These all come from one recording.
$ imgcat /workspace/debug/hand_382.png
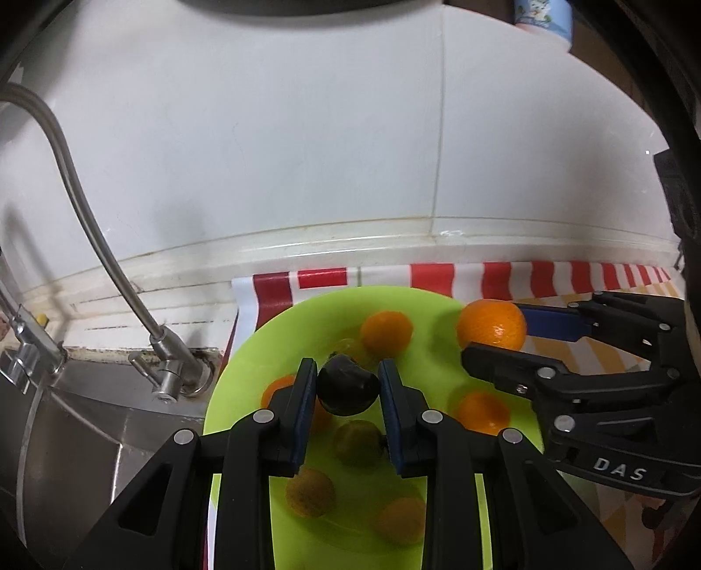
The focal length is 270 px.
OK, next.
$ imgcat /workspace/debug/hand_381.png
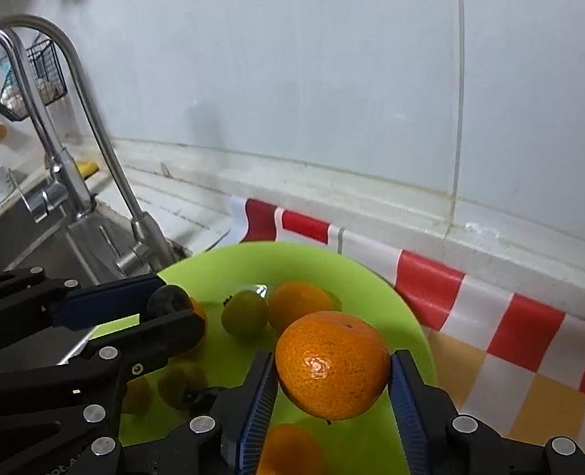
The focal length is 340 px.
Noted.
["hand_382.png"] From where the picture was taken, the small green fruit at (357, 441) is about 0.124 metres away.
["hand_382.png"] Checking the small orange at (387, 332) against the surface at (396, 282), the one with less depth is the small orange at (387, 332).
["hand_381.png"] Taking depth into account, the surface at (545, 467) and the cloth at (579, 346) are 0.134 metres apart.
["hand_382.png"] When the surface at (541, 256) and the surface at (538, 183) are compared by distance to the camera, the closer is the surface at (538, 183).
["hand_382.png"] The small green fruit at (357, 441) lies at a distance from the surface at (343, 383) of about 0.041 metres.
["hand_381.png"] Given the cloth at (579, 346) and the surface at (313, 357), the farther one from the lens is the cloth at (579, 346).
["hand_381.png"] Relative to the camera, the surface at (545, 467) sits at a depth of 0.050 metres.
